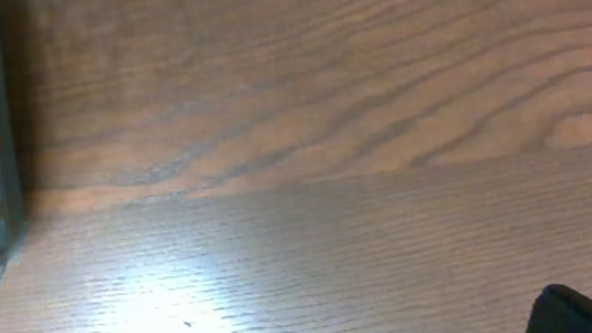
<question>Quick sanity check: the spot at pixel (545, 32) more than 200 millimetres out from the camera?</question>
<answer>yep</answer>
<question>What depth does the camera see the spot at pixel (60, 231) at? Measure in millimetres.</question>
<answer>319 millimetres</answer>
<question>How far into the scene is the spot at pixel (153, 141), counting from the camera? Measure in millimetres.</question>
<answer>313 millimetres</answer>
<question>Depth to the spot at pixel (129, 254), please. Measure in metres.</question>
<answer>0.320 metres</answer>
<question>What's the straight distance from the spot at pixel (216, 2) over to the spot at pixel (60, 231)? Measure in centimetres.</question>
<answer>18.4 centimetres</answer>
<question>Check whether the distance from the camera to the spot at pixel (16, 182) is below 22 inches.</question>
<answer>yep</answer>
